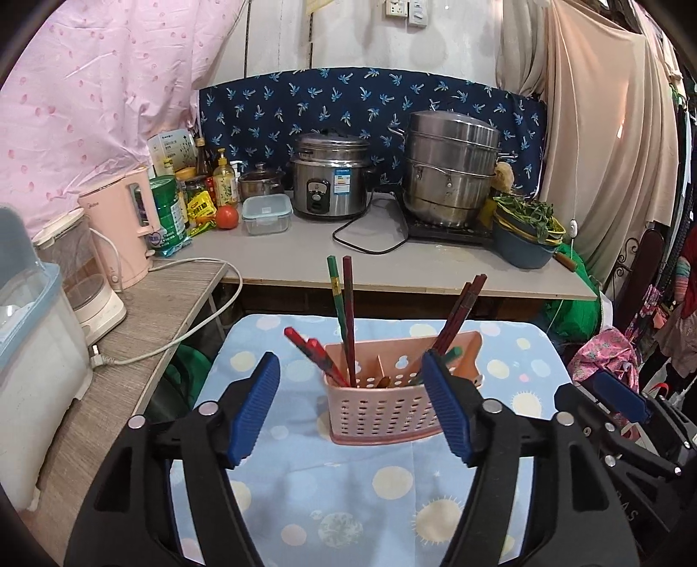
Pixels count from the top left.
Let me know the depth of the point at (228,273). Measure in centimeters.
57 cm

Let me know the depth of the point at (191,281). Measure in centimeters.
50 cm

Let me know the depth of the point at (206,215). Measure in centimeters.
77 cm

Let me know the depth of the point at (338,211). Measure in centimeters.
79 cm

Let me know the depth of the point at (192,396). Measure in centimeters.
57 cm

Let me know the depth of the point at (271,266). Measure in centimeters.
60 cm

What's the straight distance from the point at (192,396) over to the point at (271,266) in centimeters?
41 cm

